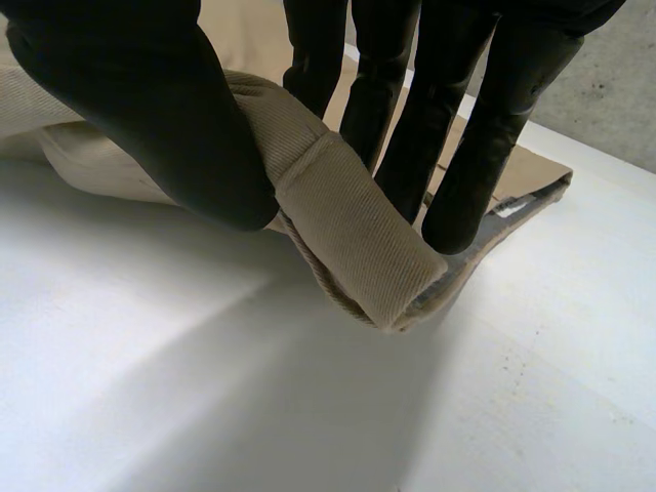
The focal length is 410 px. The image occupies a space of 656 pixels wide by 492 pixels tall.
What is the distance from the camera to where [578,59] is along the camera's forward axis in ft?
1.88

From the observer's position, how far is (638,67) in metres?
0.54

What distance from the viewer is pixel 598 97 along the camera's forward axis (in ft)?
1.89

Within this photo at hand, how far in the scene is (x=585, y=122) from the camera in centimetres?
59.4

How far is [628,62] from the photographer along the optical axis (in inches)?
21.35
